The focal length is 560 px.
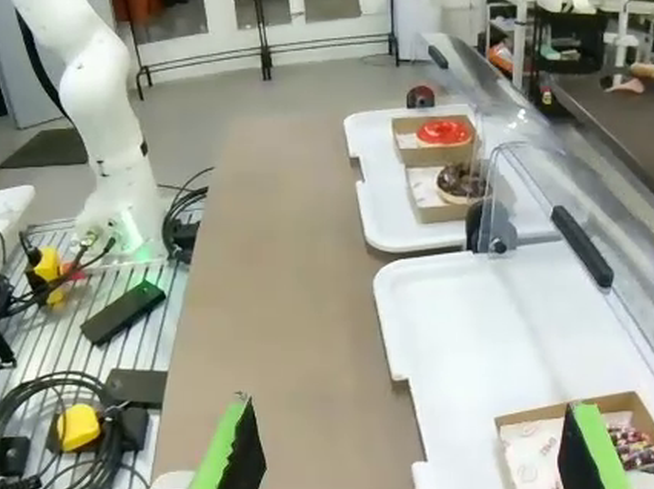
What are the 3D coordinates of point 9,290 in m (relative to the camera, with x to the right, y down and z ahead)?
(-0.589, 0.081, 0.913)

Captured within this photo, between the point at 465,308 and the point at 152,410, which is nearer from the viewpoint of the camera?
the point at 465,308

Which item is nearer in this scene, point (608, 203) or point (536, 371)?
point (608, 203)

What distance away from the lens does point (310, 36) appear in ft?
14.48

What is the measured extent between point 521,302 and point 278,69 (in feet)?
13.51

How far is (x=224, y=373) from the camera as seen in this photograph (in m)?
0.58

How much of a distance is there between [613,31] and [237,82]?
2.79 meters

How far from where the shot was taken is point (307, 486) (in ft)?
1.50

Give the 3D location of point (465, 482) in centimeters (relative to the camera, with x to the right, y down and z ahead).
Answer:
(11.6, 20.4, 43.6)

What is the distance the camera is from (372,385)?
0.55 meters

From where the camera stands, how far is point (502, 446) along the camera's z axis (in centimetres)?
45.9

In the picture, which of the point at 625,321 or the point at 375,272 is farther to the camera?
the point at 375,272

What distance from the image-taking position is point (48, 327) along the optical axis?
90.7cm

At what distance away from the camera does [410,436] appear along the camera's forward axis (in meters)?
0.49

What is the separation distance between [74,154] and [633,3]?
12.556 feet

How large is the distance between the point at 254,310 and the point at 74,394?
1.107ft

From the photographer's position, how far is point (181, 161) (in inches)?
123.79

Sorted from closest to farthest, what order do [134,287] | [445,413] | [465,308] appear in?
1. [445,413]
2. [465,308]
3. [134,287]

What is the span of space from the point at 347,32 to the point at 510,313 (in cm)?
423.9

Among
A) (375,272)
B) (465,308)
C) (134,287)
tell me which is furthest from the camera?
(134,287)

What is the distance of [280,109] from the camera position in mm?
3643

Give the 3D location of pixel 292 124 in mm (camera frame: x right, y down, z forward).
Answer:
(-73, -244, 1117)

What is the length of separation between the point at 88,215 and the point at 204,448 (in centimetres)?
67.8
